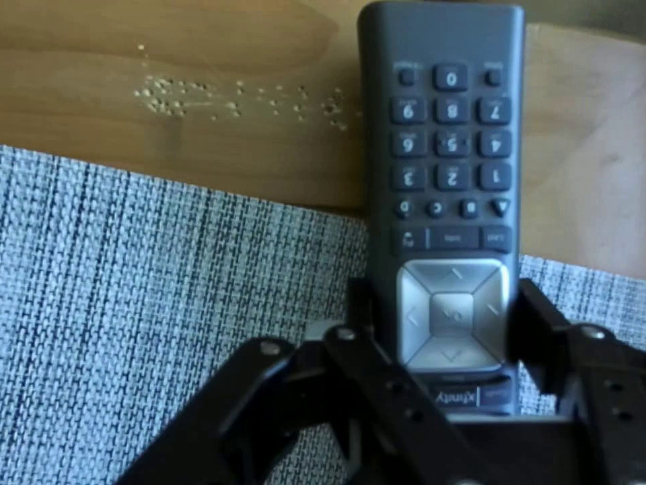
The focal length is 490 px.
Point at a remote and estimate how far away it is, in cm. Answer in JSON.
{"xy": [439, 46], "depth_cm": 14.5}
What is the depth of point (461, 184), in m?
0.15
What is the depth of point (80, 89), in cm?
16.5
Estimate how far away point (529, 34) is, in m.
0.20
